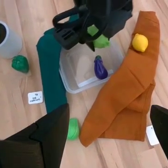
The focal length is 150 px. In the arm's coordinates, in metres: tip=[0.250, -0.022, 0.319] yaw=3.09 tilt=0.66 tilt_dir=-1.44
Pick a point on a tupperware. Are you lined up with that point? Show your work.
Tupperware: pixel (87, 70)
Spot straight below the gripper: (114, 125)
Error right in the image ≈ -0.080 m
Error up in the image ≈ 0.164 m
Image right, in the arm's axes = (cos(yaw), sin(yaw)) = (cos(3.09), sin(3.09)) = (-0.999, 0.052)
Image up, in the arm's axes = (-sin(yaw), cos(yaw)) = (-0.052, -0.999)
Move = error right × image right + error up × image up = -0.080 × (-0.999, 0.052) + 0.164 × (-0.052, -0.999) = (0.071, -0.168) m
New position = tip + move = (0.250, -0.022) + (0.071, -0.168) = (0.321, -0.190) m
Distance to move = √(0.071² + (-0.168)²) = 0.182 m
Lined up (within 0.02 m)? 0.182 ≥ 0.02, so no
